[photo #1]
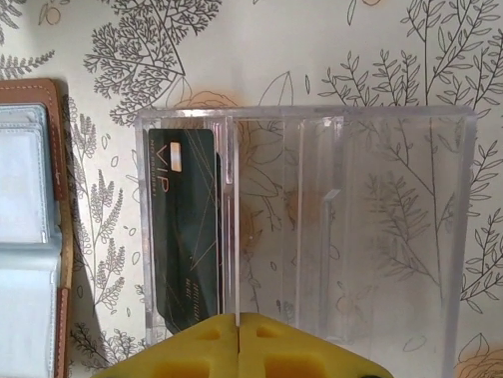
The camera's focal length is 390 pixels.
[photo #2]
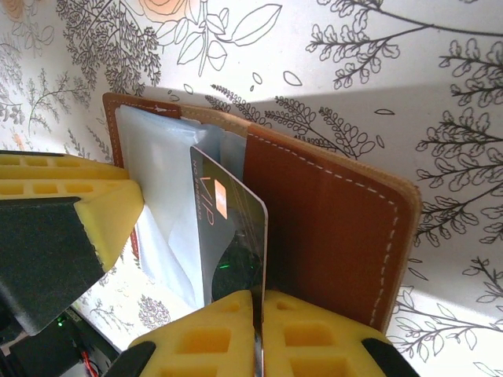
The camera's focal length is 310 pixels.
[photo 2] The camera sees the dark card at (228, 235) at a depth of ten centimetres.
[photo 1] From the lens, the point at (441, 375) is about eighteen centimetres away.
